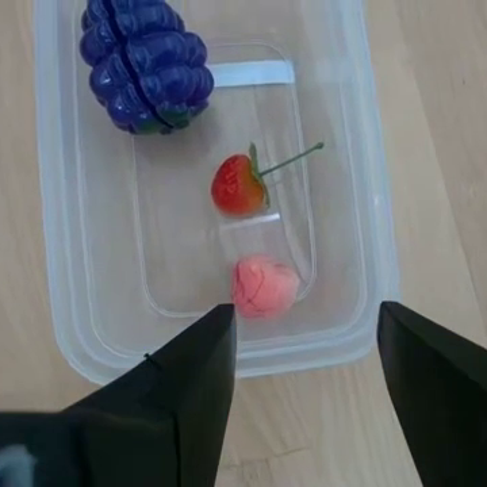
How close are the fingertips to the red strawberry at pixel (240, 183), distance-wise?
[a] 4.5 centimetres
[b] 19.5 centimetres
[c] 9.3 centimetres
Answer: [c] 9.3 centimetres
